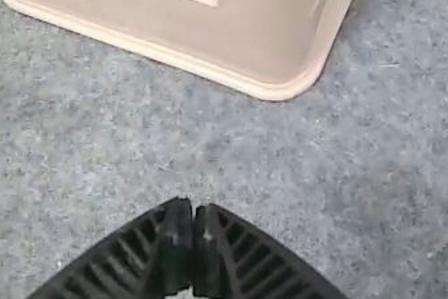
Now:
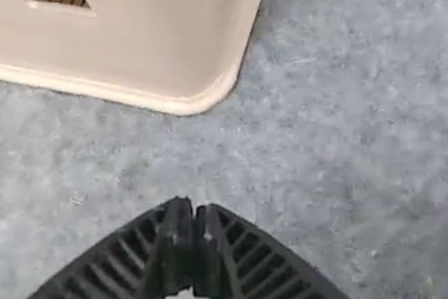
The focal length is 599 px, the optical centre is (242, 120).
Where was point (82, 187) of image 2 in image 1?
[167, 153]
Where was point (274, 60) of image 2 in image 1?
[358, 60]
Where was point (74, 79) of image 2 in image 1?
[170, 51]
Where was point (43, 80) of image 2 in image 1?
[140, 47]
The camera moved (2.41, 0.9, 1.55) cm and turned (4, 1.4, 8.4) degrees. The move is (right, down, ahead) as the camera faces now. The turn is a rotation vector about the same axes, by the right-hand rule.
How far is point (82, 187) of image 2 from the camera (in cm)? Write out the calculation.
Match in image 1: (167, 153)
Lens distortion: small
With the camera's turn undone = (167, 153) rotated by (-4, -1.4, -8.4) degrees = (160, 207)
Shift in x = 160 - 82 = 78 px
Pixels from centre = 160 - 242 = -82 px
Depth = (focal length * move right - pixels from centre * move ahead) / shift = (599 * 2.41 - (-82) * 1.55) / 78 = (1443.59 - (-127.1)) / 78 = 1570.69 / 78 = 20.1 cm
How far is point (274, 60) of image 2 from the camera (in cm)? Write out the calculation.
Match in image 1: (358, 60)
Lens distortion: small
With the camera's turn undone = (358, 60) rotated by (-4, -1.4, -8.4) degrees = (335, 87)
Shift in x = 335 - 274 = 61 px
Pixels from centre = 335 - 242 = 93 px
Depth = (focal length * move right - pixels from centre * move ahead) / shift = (599 * 2.41 - 93 * 1.55) / 61 = (1443.59 - 144.15) / 61 = 1299.44 / 61 = 21.3 cm
